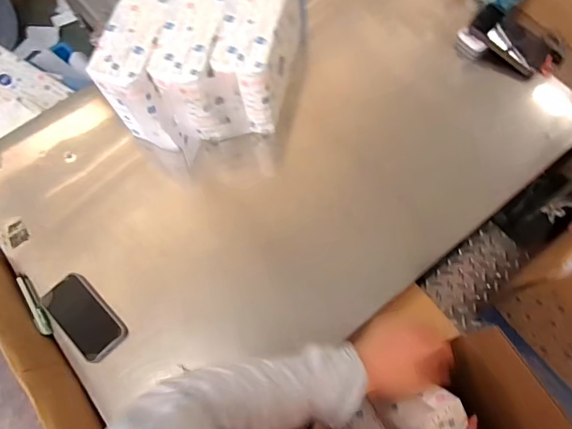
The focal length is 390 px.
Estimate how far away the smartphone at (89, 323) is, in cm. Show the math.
Edges: (56, 284), (112, 350)
Actual size across the view ≈ 14.3 cm
Size in pixels = sqrt((112 - 56)^2 + (350 - 284)^2) = 87 px
Depth = focal length * actual size / size in pixels = 390 * 14.3 / 87 = 64.1 cm
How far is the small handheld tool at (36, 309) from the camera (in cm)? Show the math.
Edges: (21, 275), (48, 336)
Actual size across the view ≈ 11.1 cm
Size in pixels = sqrt((48 - 21)^2 + (336 - 275)^2) = 67 px
Depth = focal length * actual size / size in pixels = 390 * 11.1 / 67 = 64.6 cm
